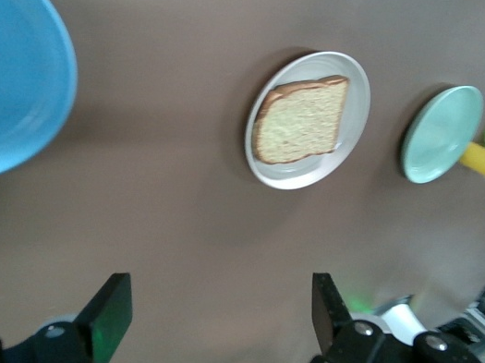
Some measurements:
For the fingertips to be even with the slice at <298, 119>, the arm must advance 0.309 m.
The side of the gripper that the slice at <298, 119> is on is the right.
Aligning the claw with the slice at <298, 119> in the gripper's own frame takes 0.079 m right and 0.074 m up.
